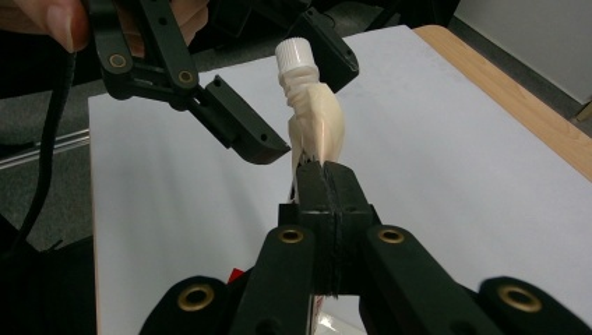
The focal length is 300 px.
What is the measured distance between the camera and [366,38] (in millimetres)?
489

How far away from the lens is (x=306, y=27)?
0.507ft

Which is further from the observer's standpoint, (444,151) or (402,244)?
(444,151)

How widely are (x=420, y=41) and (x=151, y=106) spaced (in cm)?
41.8

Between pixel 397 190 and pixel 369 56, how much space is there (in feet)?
0.78

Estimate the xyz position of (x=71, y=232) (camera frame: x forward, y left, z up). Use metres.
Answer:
(0.968, 0.719, -0.210)

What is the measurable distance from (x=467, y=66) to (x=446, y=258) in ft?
1.11

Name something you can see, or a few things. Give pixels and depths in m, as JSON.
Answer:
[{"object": "cap", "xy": [296, 55], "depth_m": 0.115}]

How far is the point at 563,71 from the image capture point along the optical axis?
1.19 meters

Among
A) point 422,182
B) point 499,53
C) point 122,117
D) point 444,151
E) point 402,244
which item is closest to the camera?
point 402,244

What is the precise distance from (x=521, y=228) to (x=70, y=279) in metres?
0.53

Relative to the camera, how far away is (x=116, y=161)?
347 mm

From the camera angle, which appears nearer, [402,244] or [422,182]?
[402,244]

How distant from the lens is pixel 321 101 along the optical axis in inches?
4.13

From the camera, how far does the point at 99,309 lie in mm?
254

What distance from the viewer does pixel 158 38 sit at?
114 mm

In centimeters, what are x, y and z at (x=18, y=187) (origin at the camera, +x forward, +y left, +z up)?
(103.7, 95.3, -7.1)

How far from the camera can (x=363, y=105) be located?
399 mm
